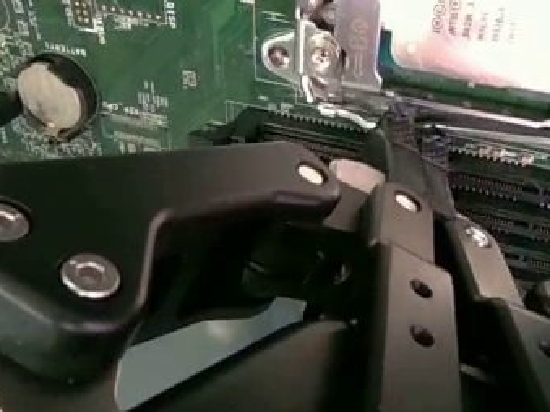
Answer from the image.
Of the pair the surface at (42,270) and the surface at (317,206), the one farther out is the surface at (317,206).
